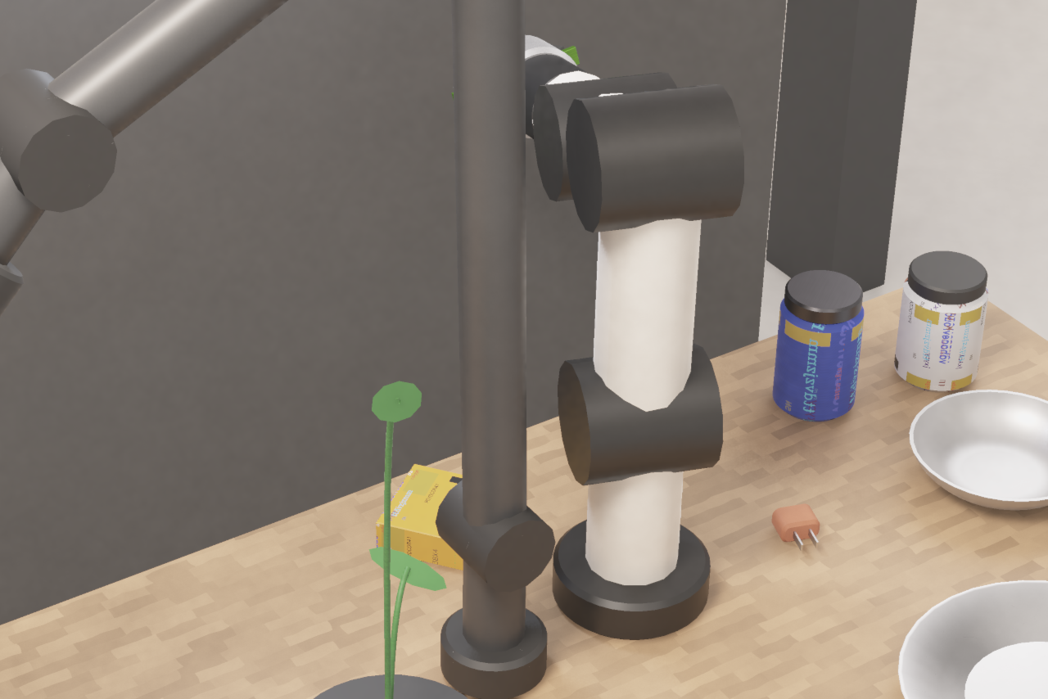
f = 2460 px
The charger at pixel (796, 524) appears at a camera distance of 1.92 m.
Seen from the camera, the bowl at pixel (986, 447) lies at a depth of 2.03 m.
From the viewpoint of this photo, the jar at pixel (818, 345) is 2.01 m away.
The distance between the camera and pixel (986, 302) comes out to 2.06 m.
In camera coordinates, pixel (732, 559) has a depth of 1.91 m.
